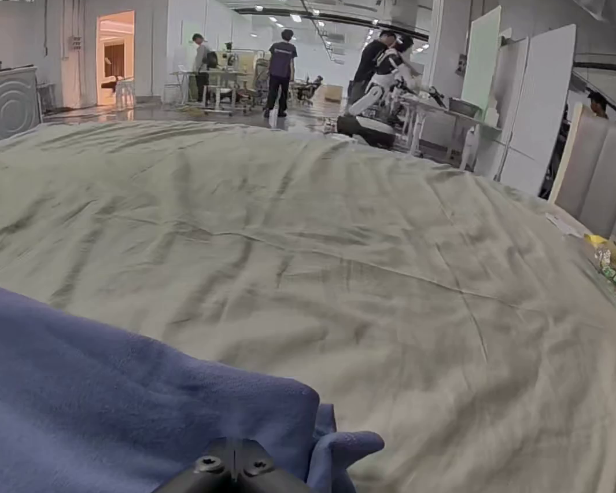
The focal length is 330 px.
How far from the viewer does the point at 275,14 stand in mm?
6083

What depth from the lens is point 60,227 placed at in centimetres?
26.6

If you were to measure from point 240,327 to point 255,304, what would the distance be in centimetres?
2.6

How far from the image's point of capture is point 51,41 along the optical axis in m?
4.74

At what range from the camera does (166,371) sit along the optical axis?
128 mm

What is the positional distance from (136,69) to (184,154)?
735.7cm

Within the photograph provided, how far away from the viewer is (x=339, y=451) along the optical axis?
0.11m

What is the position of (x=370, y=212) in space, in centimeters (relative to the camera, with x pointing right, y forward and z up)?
(8.1, 42.6, 4.5)

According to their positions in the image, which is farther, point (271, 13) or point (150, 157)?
point (271, 13)

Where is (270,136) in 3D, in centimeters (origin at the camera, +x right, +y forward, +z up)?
(-8.7, 81.9, 28.3)

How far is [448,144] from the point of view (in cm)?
508.8

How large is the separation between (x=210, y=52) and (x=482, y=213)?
241.27 inches

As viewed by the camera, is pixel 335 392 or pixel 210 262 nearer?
pixel 335 392

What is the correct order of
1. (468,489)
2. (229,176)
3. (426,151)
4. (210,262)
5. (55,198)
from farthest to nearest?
(426,151)
(229,176)
(55,198)
(210,262)
(468,489)

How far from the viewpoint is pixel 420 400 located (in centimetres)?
17.4

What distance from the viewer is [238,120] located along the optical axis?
15.228 feet

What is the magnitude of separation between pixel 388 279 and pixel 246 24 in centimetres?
800.3

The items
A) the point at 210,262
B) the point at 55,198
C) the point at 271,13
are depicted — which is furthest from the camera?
the point at 271,13

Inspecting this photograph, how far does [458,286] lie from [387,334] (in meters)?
0.13

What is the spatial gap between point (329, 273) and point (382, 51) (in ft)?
13.54

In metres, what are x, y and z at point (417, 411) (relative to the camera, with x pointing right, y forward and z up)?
(0.066, 0.166, -0.089)

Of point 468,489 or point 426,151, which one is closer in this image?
point 468,489

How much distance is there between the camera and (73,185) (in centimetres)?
37.0
